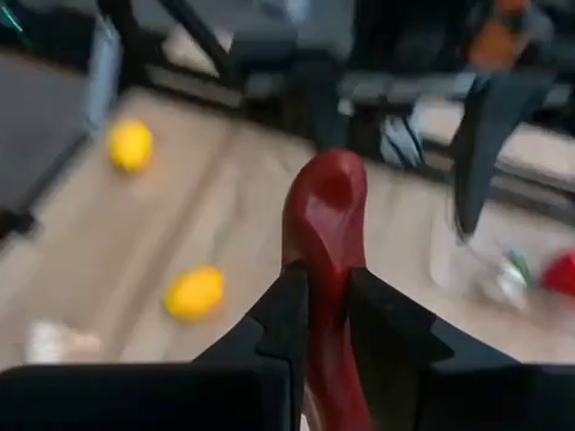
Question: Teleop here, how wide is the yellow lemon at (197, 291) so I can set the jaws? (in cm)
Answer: I'd estimate 6.4 centimetres.

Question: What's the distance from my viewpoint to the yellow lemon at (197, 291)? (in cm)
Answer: The camera is 39.7 centimetres from the yellow lemon at (197, 291).

